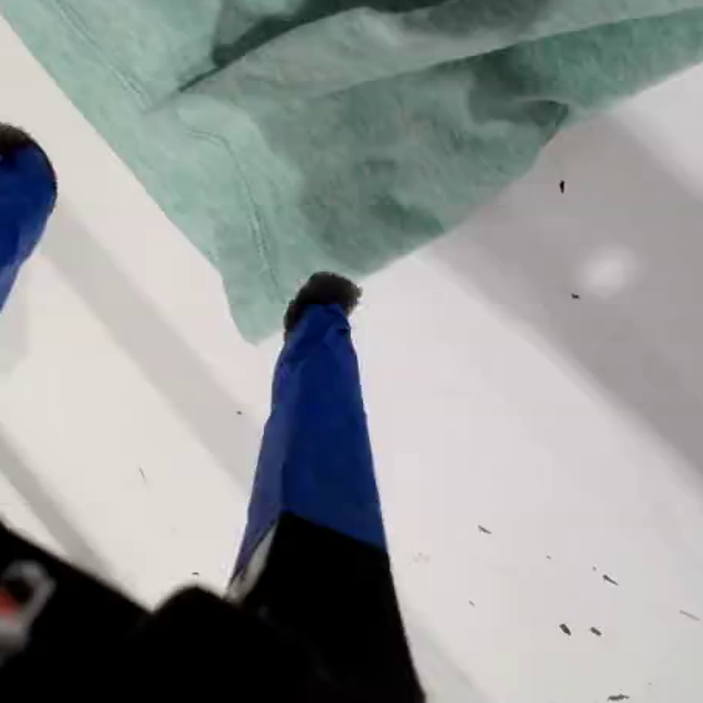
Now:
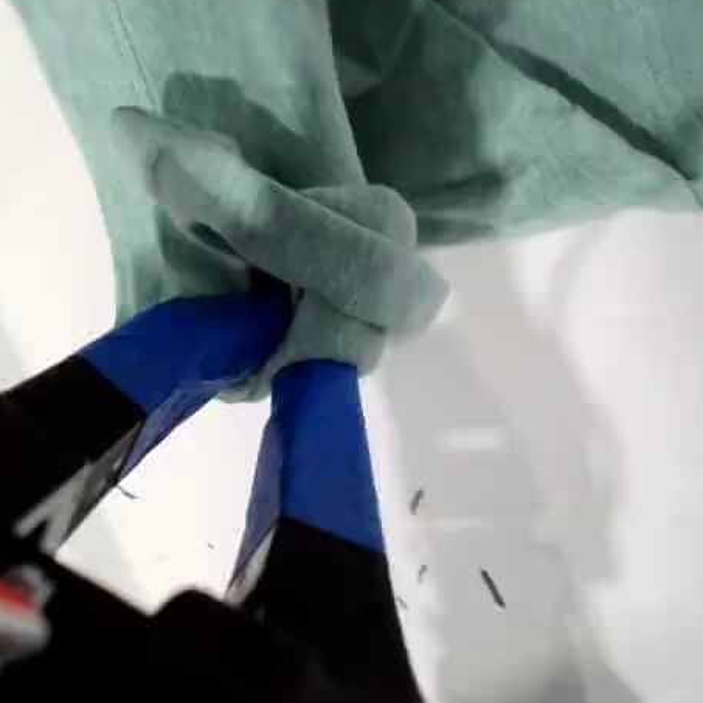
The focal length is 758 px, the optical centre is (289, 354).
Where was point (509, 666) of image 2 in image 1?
out of view
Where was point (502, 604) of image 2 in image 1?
out of view
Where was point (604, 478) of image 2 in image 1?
out of view
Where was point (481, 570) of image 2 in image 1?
out of view
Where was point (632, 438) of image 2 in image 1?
out of view
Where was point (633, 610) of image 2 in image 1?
out of view
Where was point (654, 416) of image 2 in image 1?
out of view
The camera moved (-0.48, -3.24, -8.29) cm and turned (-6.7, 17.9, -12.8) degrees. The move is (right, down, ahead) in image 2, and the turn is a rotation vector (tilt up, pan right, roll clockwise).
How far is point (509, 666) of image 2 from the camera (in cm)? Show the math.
Same point in image 1: out of view, so can't triangulate
Depth: about 29.5 cm
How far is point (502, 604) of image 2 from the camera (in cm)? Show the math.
Same point in image 1: out of view, so can't triangulate
Depth: about 28.2 cm
